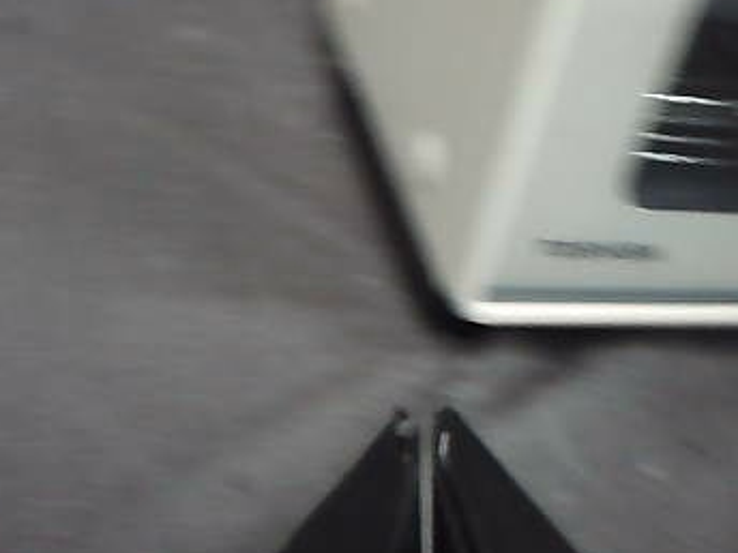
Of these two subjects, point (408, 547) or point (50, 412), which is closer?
point (408, 547)

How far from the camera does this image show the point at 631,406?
321 millimetres

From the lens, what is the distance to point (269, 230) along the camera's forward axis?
14.07 inches

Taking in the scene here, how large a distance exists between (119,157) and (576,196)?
0.185 m

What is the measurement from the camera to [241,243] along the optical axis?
34.9 cm

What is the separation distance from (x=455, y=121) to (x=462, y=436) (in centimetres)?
18.0

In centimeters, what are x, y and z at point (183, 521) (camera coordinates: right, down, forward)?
(-4.7, 6.2, 25.6)

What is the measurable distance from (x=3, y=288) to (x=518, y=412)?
0.164 meters

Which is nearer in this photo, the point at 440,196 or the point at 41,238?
the point at 440,196

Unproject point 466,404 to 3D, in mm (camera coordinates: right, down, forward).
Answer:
(31, 40, 307)

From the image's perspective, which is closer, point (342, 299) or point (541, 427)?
point (541, 427)

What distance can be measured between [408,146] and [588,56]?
9.2cm

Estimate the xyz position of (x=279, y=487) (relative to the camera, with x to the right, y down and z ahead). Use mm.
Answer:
(-24, 57, 269)

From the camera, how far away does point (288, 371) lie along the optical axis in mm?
303

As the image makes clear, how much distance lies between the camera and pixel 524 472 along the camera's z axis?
0.950 ft

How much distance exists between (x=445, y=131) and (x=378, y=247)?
0.268ft

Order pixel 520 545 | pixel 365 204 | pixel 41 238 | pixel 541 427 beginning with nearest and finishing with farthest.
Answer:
1. pixel 520 545
2. pixel 541 427
3. pixel 41 238
4. pixel 365 204

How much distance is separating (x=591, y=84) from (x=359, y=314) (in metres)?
0.120

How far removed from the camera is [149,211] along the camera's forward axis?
0.352 metres

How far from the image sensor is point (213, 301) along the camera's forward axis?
322 millimetres

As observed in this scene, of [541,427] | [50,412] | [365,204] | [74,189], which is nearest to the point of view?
[50,412]

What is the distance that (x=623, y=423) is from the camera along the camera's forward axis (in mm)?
314

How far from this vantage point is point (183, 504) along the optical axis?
0.850ft
